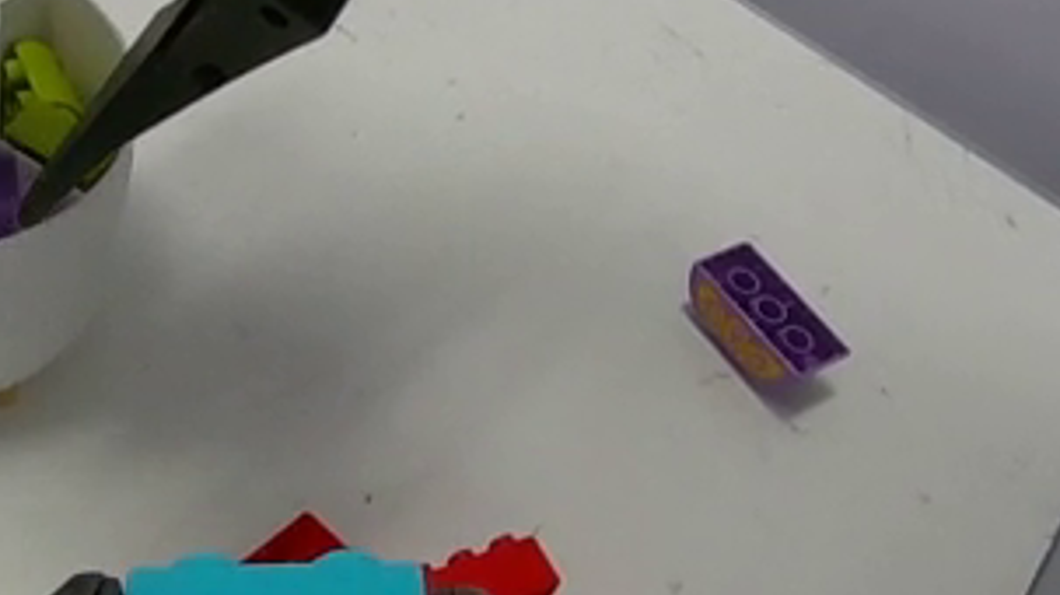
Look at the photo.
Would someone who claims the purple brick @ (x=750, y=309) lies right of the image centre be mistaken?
no
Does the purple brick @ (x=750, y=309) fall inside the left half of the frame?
no
